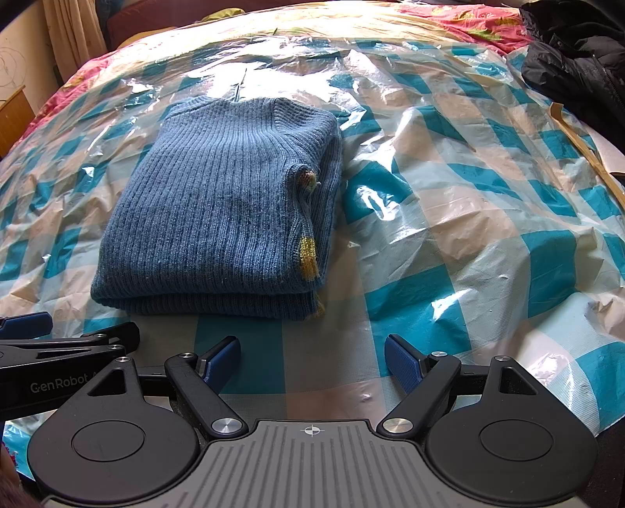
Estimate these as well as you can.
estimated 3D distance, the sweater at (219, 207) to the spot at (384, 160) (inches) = 5.4
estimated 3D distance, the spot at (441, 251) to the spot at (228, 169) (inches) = 6.0
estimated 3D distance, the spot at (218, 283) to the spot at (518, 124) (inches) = 17.2
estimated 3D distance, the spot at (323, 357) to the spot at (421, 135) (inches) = 8.9
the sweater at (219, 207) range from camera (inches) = 6.6
